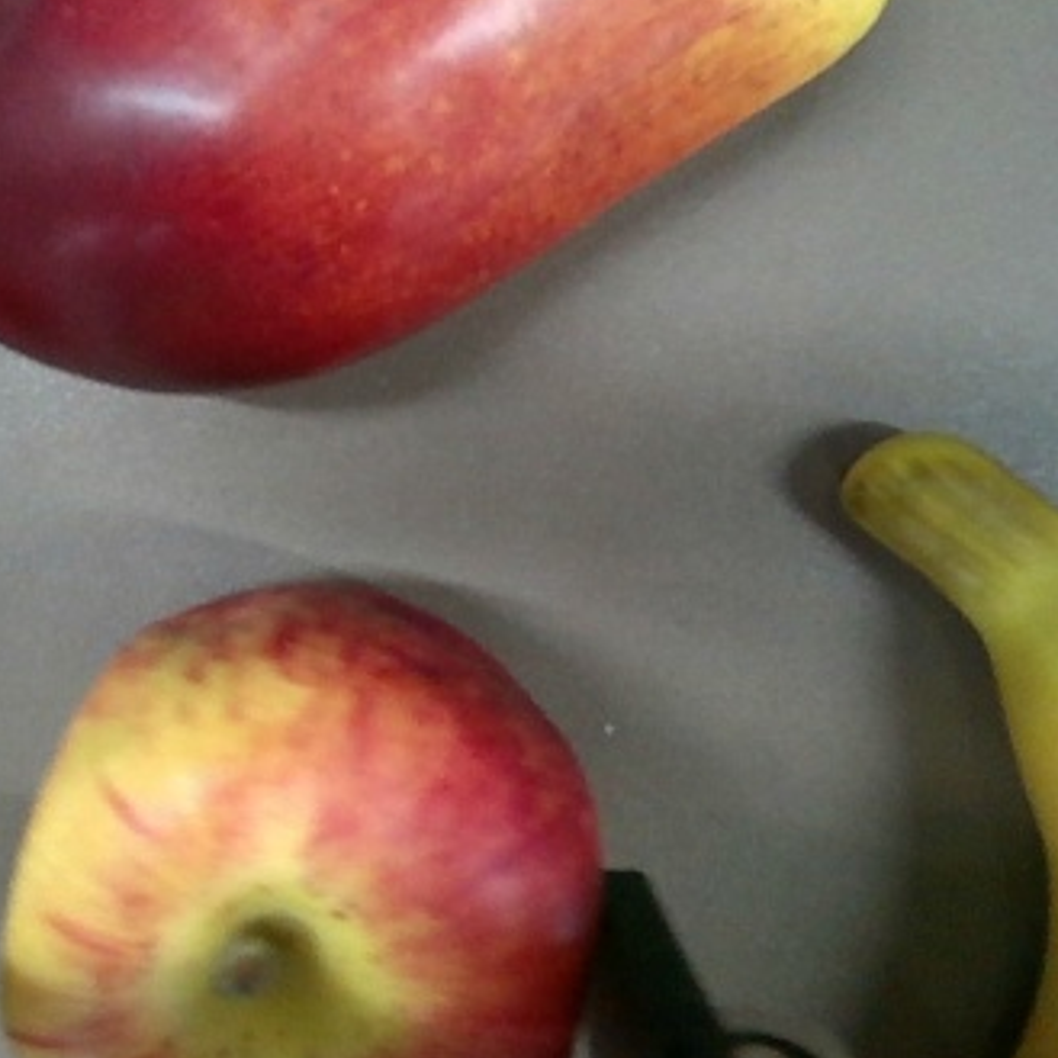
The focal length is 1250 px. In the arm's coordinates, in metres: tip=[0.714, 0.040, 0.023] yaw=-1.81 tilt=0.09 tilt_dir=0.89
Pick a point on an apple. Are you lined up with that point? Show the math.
Apple: at (300, 918)
Where the gripper would land: (273, 954)
Offset right in the image ≈ 0.008 m
Offset up in the image ≈ 0.018 m
Image right, in the arm's axes = (cos(yaw), sin(yaw)) = (cos(-1.81), sin(-1.81)) = (-0.237, -0.972)
Image up, in the arm's axes = (-sin(yaw), cos(yaw)) = (0.972, -0.237)
Move = offset right * image right + offset up * image up = 0.008 * (-0.237, -0.972) + 0.018 * (0.972, -0.237) = (0.016, -0.012) m
New position = tip + move = (0.714, 0.040) + (0.016, -0.012) = (0.730, 0.028) m
Distance to move = sqrt(0.016^2 + (-0.012)^2) = 0.02000 m
Lined up (within 0.02 m)? 0.02000 >= 0.02, so no
